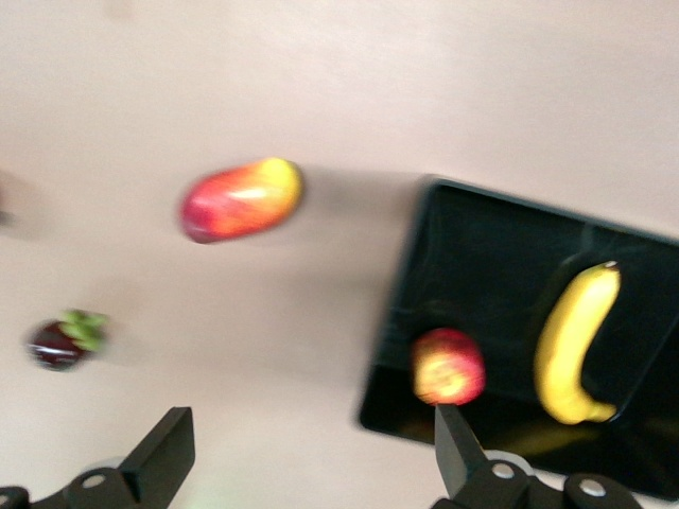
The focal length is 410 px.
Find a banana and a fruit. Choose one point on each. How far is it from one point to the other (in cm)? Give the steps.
Banana: pixel (580, 310), depth ~ 40.8 cm
Fruit: pixel (244, 200), depth ~ 36.5 cm
Gap across the image ~ 34.1 cm
Depth gap = 40.8 - 36.5 = 4.3 cm
Total distance = sqrt(gap across the image**2 + depth gap**2) = sqrt(34.1**2 + 4.3**2) = 34.4 cm
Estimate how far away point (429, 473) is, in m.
0.528
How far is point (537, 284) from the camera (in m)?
0.425
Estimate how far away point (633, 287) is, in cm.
41.8
